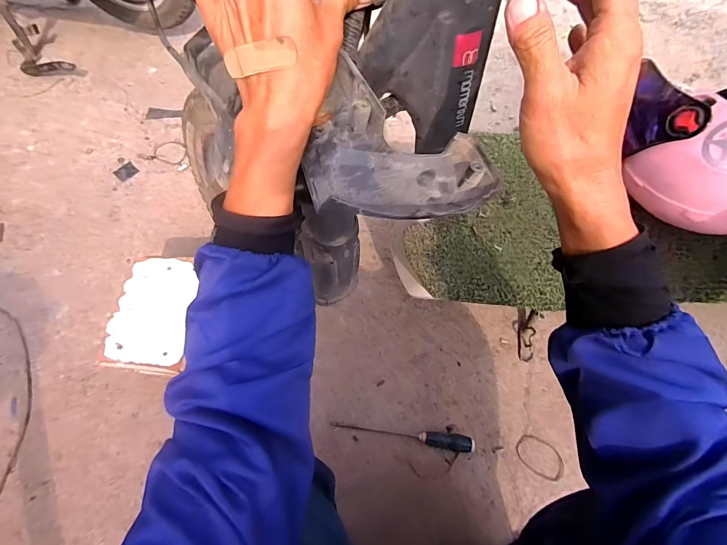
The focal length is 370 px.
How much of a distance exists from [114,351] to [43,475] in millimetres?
290

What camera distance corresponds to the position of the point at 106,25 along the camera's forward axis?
3.656 ft

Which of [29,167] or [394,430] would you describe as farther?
[29,167]

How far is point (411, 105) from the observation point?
0.371 meters

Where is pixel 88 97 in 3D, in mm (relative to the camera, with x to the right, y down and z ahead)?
(-756, -481, 1005)

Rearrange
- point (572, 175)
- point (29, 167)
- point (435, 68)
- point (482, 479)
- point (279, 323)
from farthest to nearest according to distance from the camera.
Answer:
point (29, 167), point (482, 479), point (435, 68), point (279, 323), point (572, 175)

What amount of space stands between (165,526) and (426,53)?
1.298 ft

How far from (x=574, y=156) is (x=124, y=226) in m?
0.934

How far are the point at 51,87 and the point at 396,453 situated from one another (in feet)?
4.244

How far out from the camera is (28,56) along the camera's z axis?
103.2cm

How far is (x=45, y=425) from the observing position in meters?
0.681

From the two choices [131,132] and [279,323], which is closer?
[279,323]

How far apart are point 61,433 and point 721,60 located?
193.2cm

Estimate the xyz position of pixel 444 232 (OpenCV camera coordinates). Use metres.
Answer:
(0.124, -0.061, 0.563)

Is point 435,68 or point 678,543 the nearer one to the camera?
point 678,543

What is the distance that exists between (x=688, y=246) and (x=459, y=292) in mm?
359

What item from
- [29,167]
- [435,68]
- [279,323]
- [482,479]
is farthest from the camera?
[29,167]

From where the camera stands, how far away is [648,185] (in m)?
0.490

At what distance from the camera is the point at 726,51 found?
1.114 meters

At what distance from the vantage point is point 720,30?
3.717ft

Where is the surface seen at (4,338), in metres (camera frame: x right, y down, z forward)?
(-0.727, 0.133, 0.742)

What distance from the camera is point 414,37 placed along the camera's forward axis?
0.296 meters

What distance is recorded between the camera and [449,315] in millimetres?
792
